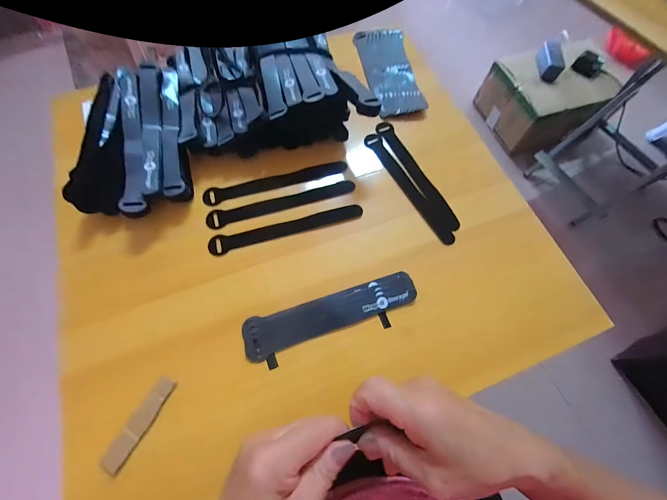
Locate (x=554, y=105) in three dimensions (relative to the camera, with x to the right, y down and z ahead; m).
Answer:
(0.744, -0.488, 0.971)

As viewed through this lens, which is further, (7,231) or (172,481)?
(7,231)

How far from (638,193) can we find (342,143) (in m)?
1.208

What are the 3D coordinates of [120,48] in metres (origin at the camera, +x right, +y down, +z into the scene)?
(-0.937, -0.883, 1.264)

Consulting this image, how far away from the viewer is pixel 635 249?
106.5 centimetres

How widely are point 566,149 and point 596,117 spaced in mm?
318

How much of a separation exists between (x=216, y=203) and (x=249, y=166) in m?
0.074

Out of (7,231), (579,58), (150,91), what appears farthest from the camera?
(7,231)

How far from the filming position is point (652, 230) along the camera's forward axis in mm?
1013

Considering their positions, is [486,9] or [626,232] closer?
[626,232]

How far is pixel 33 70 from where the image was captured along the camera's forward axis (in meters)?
1.213

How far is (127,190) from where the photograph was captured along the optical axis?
0.334 m

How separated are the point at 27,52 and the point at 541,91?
203.9 cm

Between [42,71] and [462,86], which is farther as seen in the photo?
[462,86]

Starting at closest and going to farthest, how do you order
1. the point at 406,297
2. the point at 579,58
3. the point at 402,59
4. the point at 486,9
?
the point at 406,297 → the point at 402,59 → the point at 579,58 → the point at 486,9

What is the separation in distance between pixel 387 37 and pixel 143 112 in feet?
1.381

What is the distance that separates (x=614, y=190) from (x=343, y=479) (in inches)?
54.74

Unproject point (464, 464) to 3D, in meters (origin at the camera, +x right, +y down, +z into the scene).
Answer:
(0.082, 0.134, 0.180)

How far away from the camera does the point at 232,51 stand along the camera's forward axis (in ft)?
1.428

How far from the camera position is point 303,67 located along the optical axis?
375 millimetres

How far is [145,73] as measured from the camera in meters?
0.377

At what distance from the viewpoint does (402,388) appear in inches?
8.02

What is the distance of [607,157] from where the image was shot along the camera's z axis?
109.5 centimetres
